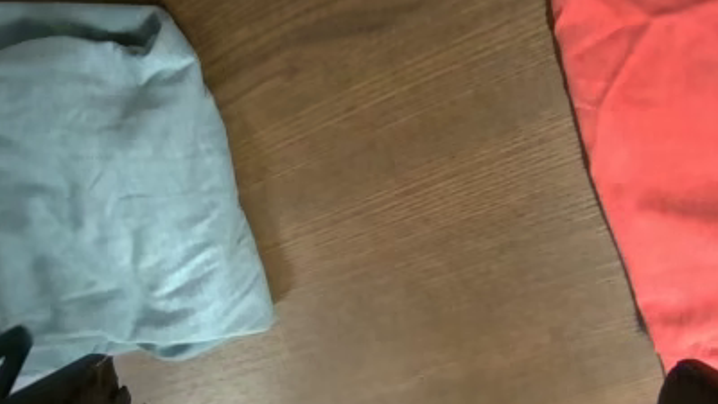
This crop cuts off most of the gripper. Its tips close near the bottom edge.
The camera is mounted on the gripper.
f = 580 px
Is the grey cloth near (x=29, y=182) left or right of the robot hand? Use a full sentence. To reach the grey cloth near (x=29, y=182), the hand has to go left.
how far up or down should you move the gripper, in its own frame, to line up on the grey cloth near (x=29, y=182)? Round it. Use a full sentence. The up/down move of the end effector in its own frame that lines it up with the grey cloth near (x=29, y=182) is 5 cm down.
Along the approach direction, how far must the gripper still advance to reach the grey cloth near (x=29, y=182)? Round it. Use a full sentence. Only counting the approach direction, the grey cloth near (x=29, y=182) is forward of the fingertip plane by 18 cm.
